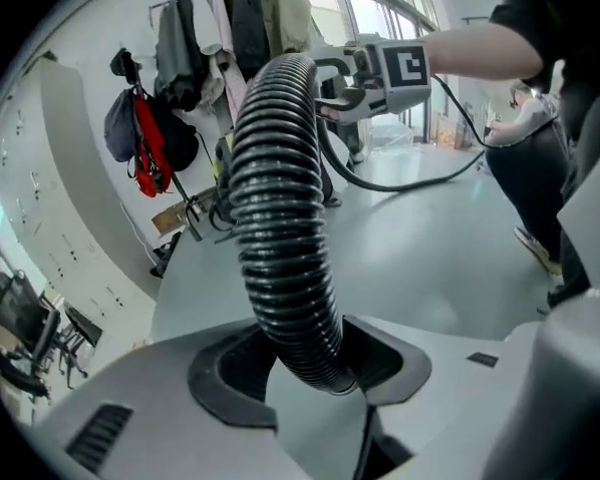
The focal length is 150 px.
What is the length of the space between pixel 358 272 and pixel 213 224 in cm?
64.3

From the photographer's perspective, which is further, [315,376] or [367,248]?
[367,248]

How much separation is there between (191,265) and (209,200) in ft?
1.99

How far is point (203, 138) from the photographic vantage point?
761mm

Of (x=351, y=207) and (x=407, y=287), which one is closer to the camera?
(x=407, y=287)

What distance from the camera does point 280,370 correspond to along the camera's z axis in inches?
9.84

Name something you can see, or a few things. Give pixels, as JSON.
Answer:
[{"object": "red bag", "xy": [153, 140]}]

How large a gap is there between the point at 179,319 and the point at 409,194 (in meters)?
1.11

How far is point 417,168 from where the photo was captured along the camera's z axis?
3.163 feet

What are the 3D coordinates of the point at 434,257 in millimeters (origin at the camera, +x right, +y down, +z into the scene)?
(406, 50, 363)

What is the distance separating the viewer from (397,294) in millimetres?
319

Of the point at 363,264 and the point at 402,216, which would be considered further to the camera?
the point at 402,216

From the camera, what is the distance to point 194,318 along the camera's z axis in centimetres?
37.9

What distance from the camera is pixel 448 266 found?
32.6 centimetres

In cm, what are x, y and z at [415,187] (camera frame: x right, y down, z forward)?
(65.5, -30.2, 71.0)

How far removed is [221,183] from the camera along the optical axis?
0.59 m

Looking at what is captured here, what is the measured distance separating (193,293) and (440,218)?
0.98 meters

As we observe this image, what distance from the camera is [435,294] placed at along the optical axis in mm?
285
